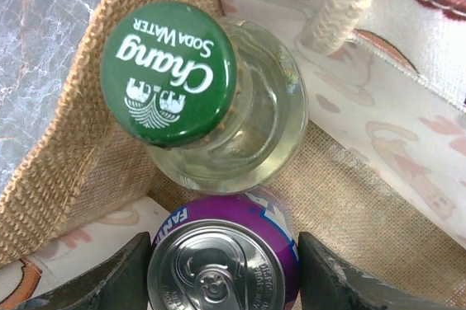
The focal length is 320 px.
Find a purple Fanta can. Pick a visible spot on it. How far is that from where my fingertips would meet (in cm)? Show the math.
Where the fingertips would meet: at (226, 238), depth ≈ 14.9 cm
Purple Fanta can: at (223, 284), depth ≈ 11.4 cm
Ahead = object depth − fingertip depth = 11.4 − 14.9 = -3.5 cm
Right of the fingertips ≈ 0.0 cm
Down from the fingertips ≈ 1.2 cm
Straight-line distance = √(ahead² + right² + down²) = √((-3.5)² + 0.0² + 1.2²) = 3.7 cm
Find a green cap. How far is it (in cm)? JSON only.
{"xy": [168, 73], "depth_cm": 5.7}
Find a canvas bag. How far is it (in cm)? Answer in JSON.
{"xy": [69, 164], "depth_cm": 9.5}
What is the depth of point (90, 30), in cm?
7.2
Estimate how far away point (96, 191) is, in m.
0.132
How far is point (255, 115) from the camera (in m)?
0.096
